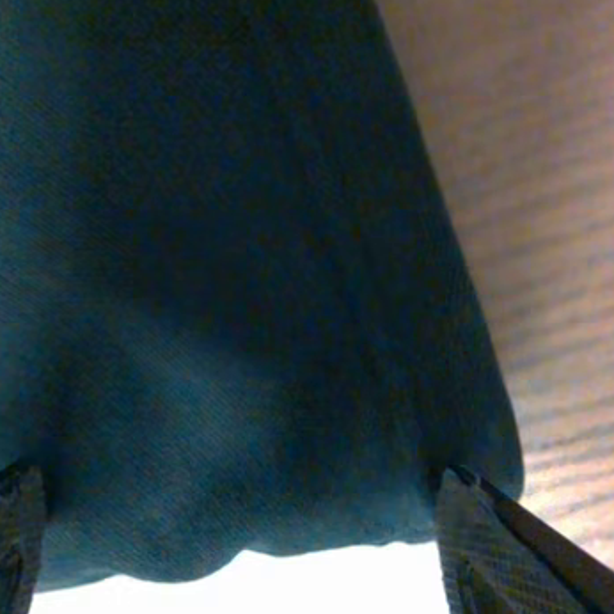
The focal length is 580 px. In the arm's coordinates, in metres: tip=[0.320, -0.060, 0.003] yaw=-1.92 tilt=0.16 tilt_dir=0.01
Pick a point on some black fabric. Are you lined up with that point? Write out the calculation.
Black fabric: pixel (66, 242)
Going straight down, the gripper lands at: (243, 476)
Offset right in the image ≈ -0.030 m
Offset up in the image ≈ 0.042 m
Image right, in the arm's axes = (cos(yaw), sin(yaw)) = (cos(-1.92), sin(-1.92)) = (-0.342, -0.940)
Image up, in the arm's axes = (-sin(yaw), cos(yaw)) = (0.940, -0.342)
Move = offset right × image right + offset up × image up = -0.030 × (-0.342, -0.940) + 0.042 × (0.940, -0.342) = (0.050, 0.014) m
New position = tip + move = (0.320, -0.060) + (0.050, 0.014) = (0.370, -0.046) m
Distance to move = √(0.050² + 0.014²) = 0.052 m
Lined up (within 0.02 m)? 0.052 ≥ 0.02, so no
